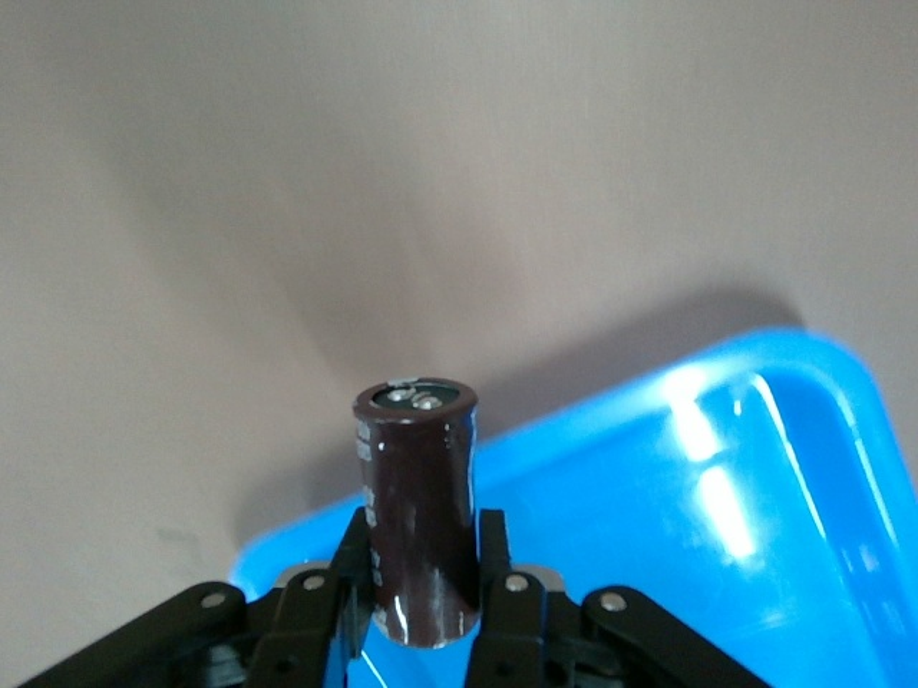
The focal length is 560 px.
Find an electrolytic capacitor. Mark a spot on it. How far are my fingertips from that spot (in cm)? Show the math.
Where the fingertips would meet: pixel (428, 560), depth ≈ 16.4 cm
Electrolytic capacitor: pixel (416, 509), depth ≈ 12.4 cm
Ahead = object depth − fingertip depth = 12.4 − 16.4 = -4.0 cm
Right of the fingertips ≈ 0.0 cm
Down from the fingertips ≈ -2.7 cm
Straight-line distance = √(ahead² + right² + down²) = √((-4.0)² + 0.0² + (-2.7)²) = 4.8 cm
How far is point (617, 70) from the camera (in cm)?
19.3
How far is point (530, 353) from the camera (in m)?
0.22
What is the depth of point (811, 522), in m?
0.23
